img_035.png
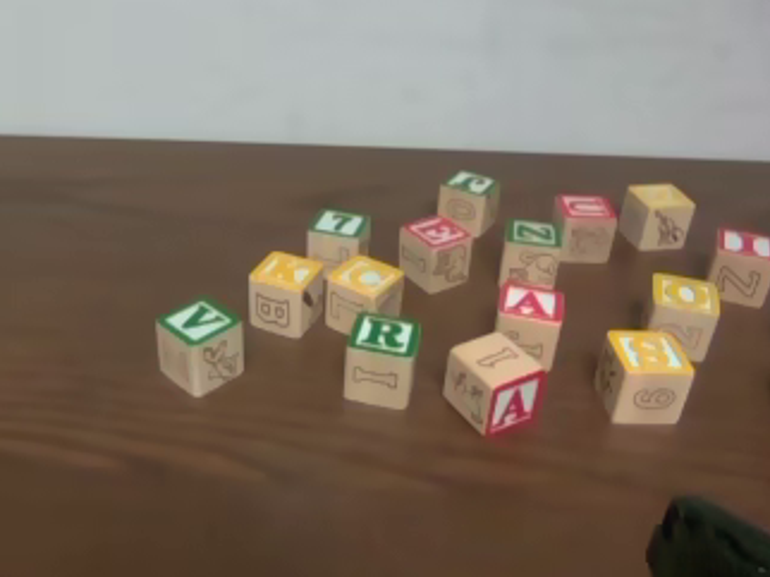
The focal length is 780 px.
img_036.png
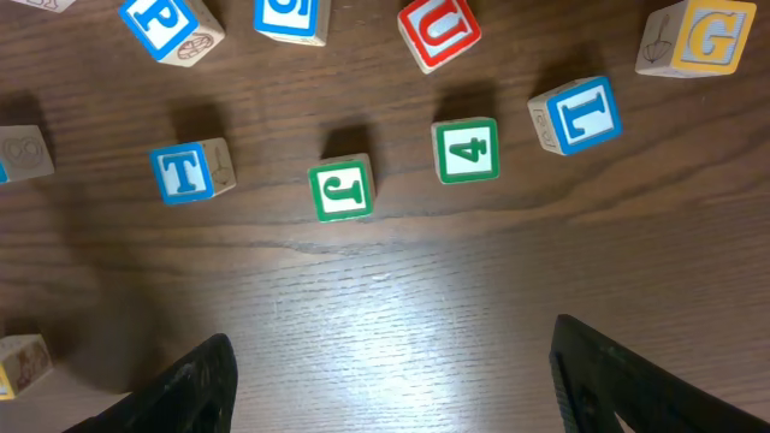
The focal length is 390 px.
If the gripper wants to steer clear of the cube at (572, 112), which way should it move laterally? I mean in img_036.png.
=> Left.
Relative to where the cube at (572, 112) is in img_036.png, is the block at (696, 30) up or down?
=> Up.
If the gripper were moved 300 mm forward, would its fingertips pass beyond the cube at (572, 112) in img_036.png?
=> Yes.
